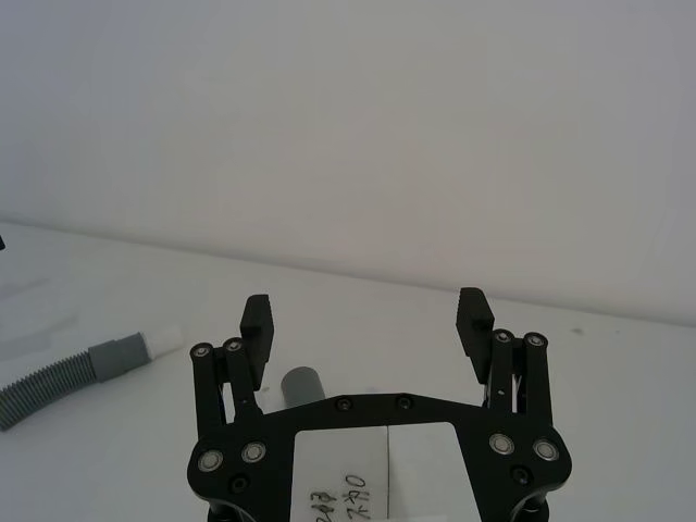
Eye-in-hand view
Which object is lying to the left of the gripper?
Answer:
A ribbed grey hose is lying to the left of the gripper.
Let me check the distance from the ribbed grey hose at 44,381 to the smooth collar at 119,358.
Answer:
Around 0.048 m
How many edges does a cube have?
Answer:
Twelve
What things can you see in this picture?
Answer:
A black gripper, a ribbed grey hose, a grey cylindrical piece and something white with handwriting on it.
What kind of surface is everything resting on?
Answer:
A plain white surface
